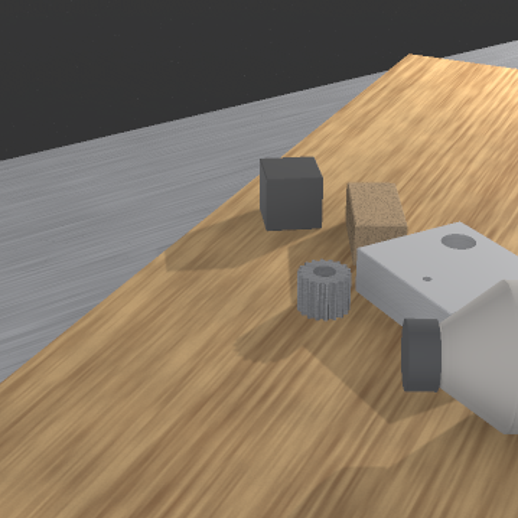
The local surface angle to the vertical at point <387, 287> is 0°.
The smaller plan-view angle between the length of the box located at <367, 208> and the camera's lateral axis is 90°.
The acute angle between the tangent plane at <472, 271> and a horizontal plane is 0°.
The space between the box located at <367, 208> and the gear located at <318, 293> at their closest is 3 cm.
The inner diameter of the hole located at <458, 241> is 2 cm.
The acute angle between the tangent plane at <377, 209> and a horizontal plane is 0°.
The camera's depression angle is 27°.
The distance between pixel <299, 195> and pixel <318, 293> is 10 cm.
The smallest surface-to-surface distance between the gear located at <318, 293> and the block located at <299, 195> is 8 cm.
